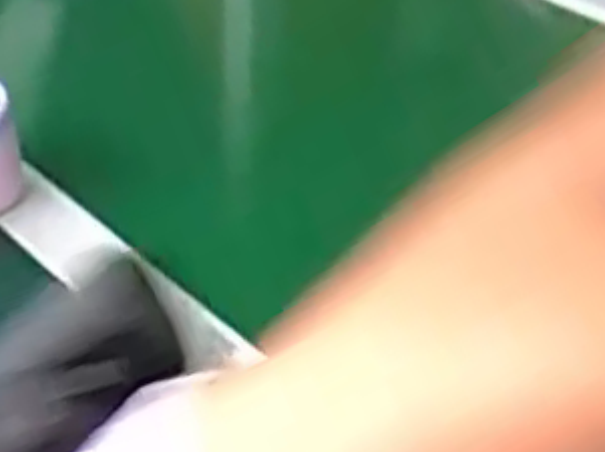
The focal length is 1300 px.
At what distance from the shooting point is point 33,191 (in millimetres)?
645

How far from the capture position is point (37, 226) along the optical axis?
24.54 inches

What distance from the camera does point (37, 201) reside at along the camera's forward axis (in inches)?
25.00

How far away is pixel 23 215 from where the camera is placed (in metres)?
0.624
